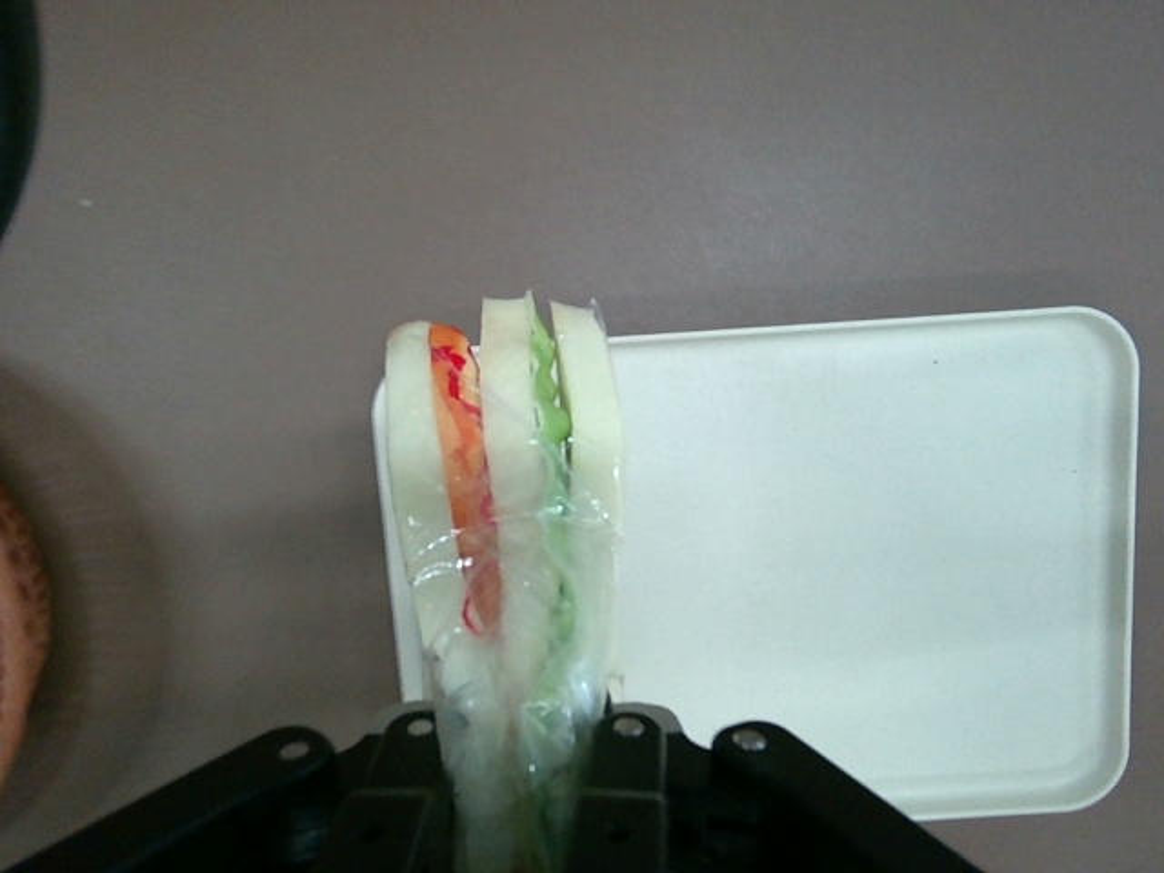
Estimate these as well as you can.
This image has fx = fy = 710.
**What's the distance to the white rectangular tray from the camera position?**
36.4 centimeters.

